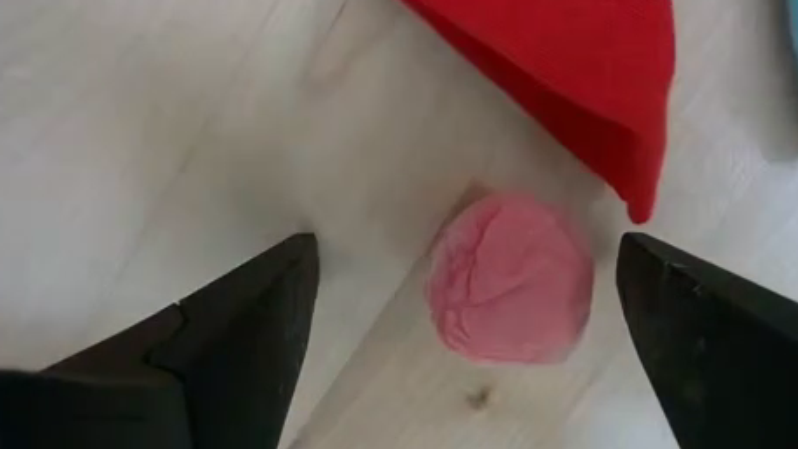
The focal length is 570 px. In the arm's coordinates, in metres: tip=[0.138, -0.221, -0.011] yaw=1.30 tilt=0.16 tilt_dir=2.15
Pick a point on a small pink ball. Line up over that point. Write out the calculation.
Small pink ball: pixel (509, 278)
Where the gripper would land: (452, 256)
Error right in the picture ≈ 0.006 m
Error up in the picture ≈ 0.003 m
Picture right, in the arm's axes = (cos(yaw), sin(yaw)) = (cos(1.30), sin(1.30)) = (0.267, 0.964)
Picture up, in the arm's axes = (-sin(yaw), cos(yaw)) = (-0.964, 0.267)
Move = error right × picture right + error up × picture up = 0.006 × (0.267, 0.964) + 0.003 × (-0.964, 0.267) = (-0.001, 0.007) m
Goal = tip + move = (0.138, -0.221) + (-0.001, 0.007) = (0.137, -0.214) m
Length of the move = √((-0.001)² + 0.007²) = 0.007 m
Lined up already (within 0.02 m)? 0.007 < 0.02, so yes
